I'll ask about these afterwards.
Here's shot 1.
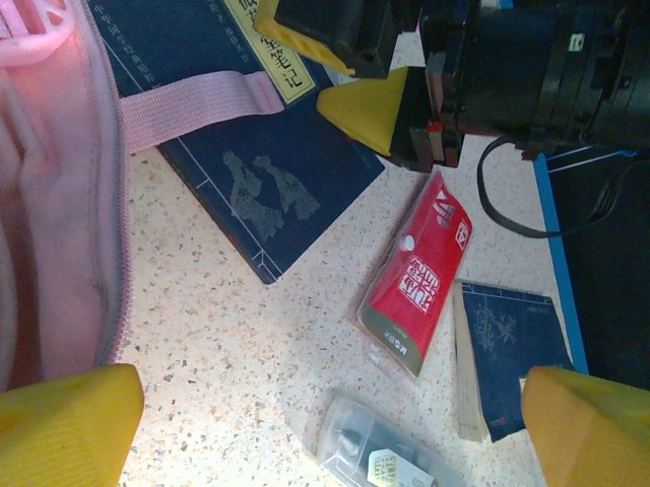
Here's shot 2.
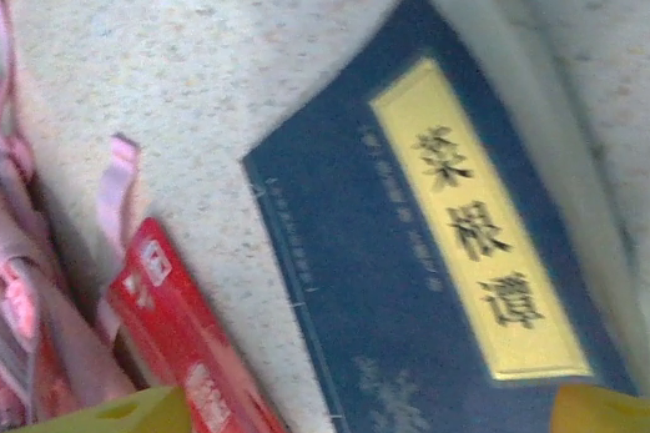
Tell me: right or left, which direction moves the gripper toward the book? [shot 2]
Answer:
Right
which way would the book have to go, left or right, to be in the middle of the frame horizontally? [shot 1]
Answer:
Left
